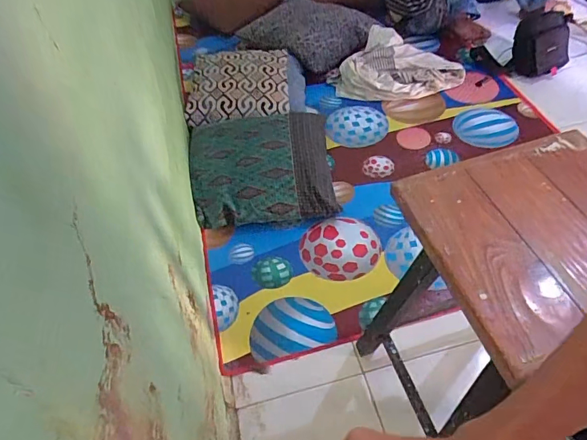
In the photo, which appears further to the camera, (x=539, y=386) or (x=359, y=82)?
(x=359, y=82)

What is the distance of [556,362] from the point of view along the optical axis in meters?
0.306

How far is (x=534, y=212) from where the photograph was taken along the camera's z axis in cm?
56.7

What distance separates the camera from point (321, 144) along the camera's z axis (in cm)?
144.1

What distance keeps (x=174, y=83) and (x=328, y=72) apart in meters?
0.614

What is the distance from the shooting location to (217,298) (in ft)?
3.673

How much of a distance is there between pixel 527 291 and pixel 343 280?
0.665 metres

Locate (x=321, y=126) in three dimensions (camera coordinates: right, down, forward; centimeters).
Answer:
(9.6, -32.0, 148.9)

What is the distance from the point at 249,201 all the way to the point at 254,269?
0.630 ft

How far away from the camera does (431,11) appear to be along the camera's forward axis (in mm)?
1659

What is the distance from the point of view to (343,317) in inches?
41.84

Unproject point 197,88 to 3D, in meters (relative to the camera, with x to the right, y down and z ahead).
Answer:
(-0.350, -0.482, 1.584)

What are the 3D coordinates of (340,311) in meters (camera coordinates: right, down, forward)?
(0.117, 0.226, 1.071)

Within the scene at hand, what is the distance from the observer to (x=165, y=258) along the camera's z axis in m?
0.730

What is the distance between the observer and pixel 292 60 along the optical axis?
1.694 m

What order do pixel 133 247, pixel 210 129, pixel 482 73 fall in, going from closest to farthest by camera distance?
pixel 133 247 → pixel 210 129 → pixel 482 73

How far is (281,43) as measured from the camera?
1.722 metres

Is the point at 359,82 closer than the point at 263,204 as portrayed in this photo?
No

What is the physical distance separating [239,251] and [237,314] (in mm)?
190

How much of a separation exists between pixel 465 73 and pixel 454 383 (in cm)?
111.8

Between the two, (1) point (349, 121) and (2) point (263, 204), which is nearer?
(2) point (263, 204)

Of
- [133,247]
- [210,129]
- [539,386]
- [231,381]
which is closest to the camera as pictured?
[539,386]

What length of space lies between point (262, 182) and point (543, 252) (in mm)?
811
